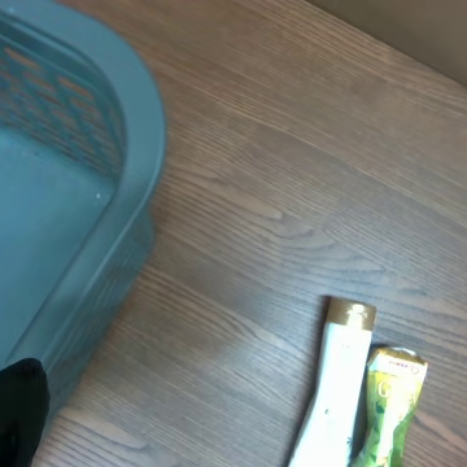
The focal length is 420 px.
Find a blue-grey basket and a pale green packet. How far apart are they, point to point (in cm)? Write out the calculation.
Blue-grey basket: at (4, 129), depth ~ 44.2 cm
Pale green packet: at (396, 371), depth ~ 41.8 cm
Difference across the image ~ 47.6 cm
Depth difference = 44.2 - 41.8 = 2.4 cm
Straight-line distance = sqrt(difference across the image**2 + depth difference**2) = sqrt(47.6**2 + 2.4**2) = 47.7 cm
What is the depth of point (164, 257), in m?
0.460
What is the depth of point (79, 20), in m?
0.203
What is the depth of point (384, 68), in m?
0.513
